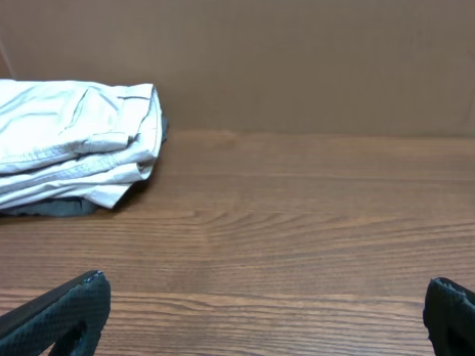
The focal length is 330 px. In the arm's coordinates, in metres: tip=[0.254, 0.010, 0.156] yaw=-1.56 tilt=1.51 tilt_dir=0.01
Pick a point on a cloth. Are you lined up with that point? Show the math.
Cloth: at (53, 139)
Spot straight below the gripper: below the picture
Offset right in the picture ≈ -0.246 m
Offset up in the picture ≈ 0.284 m
Picture right, in the arm's axes = (cos(yaw), sin(yaw)) = (cos(-1.56), sin(-1.56)) = (0.011, -1.000)
Picture up, in the arm's axes = (-sin(yaw), cos(yaw)) = (1.000, 0.011)
Move = offset right × picture right + offset up × picture up = -0.246 × (0.011, -1.000) + 0.284 × (1.000, 0.011) = (0.281, 0.249) m
Goal = tip + move = (0.254, 0.010) + (0.281, 0.249) = (0.535, 0.259) m
Length of the move = √(0.281² + 0.249²) = 0.375 m
Lined up (within 0.02 m)? 0.375 ≥ 0.02, so no
